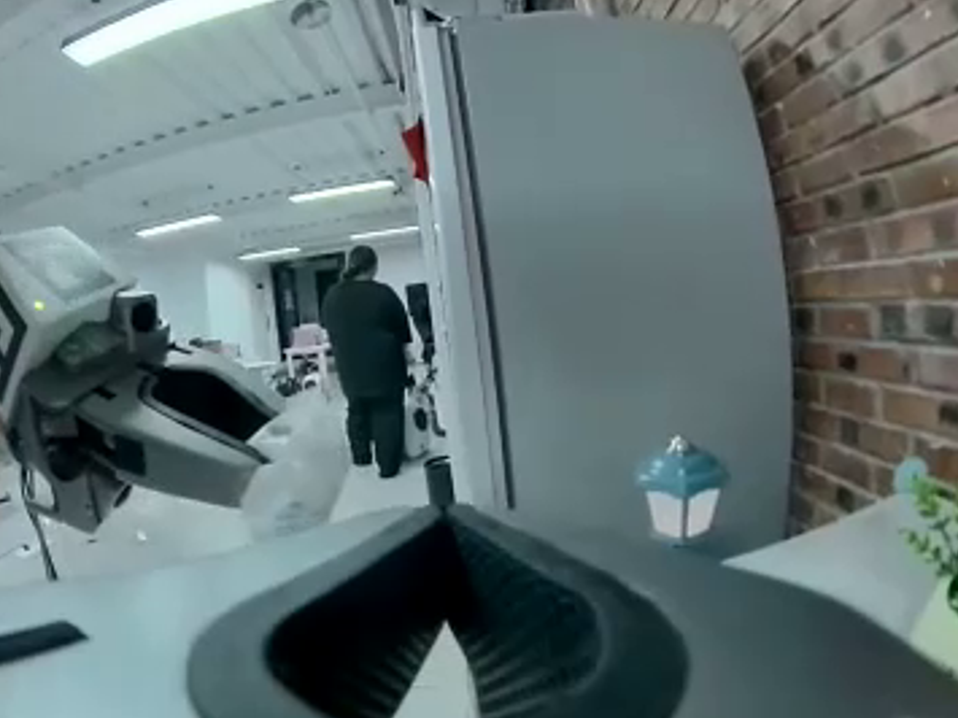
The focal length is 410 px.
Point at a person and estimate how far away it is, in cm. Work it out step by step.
Position in the image: (371, 357)
Opposite edges: (338, 369), (407, 354)
Size in the image = √((407 − 338)² + (369 − 354)²) = 71 px
Actual size ≈ 42.5 cm
Distance = focal length × actual size ÷ size in the image = 410 × 42.5 ÷ 71 = 245.4 cm
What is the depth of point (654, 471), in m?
0.29
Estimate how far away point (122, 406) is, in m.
0.16
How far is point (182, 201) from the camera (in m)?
3.40
